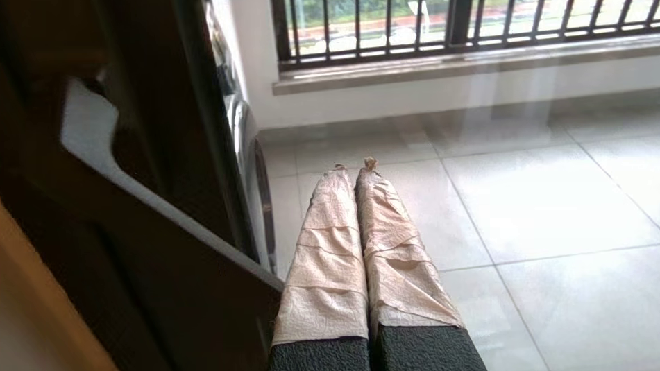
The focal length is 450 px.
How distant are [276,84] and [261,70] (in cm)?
8.6

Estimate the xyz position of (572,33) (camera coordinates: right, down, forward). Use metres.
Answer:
(1.093, -0.685, 2.098)

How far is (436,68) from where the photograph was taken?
200.3cm

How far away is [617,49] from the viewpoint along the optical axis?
6.698 ft

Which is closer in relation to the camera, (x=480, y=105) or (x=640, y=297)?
(x=640, y=297)

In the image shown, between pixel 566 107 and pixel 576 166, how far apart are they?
1.517 ft

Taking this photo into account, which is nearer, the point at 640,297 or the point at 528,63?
the point at 640,297

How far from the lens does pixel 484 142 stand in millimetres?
2027

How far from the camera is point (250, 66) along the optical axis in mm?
1886

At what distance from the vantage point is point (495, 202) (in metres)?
1.734

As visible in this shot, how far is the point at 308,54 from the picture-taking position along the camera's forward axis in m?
2.024

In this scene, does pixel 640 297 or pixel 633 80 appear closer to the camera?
pixel 640 297

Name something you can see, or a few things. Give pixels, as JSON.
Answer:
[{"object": "slim handle", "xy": [98, 139]}]

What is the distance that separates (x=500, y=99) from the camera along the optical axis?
2.134 m

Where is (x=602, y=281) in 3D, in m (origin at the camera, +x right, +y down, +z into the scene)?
(0.857, 0.304, 1.428)

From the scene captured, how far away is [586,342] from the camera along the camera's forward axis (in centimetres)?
126.9

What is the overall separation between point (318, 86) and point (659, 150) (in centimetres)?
145.4

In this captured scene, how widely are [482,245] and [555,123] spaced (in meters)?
0.896
